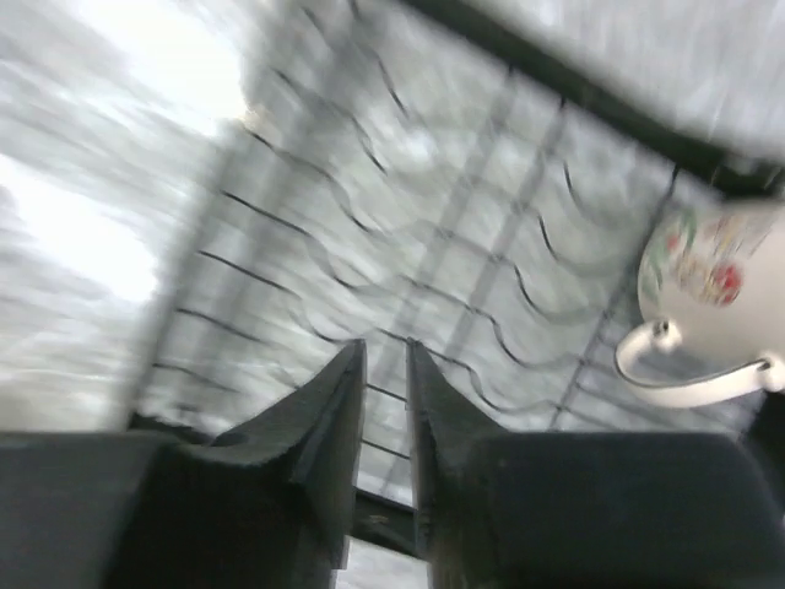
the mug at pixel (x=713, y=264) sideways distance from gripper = Right 0.177 m
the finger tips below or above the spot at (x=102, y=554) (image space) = Above
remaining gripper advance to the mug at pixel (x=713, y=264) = 0.102 m
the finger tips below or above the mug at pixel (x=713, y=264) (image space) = Below
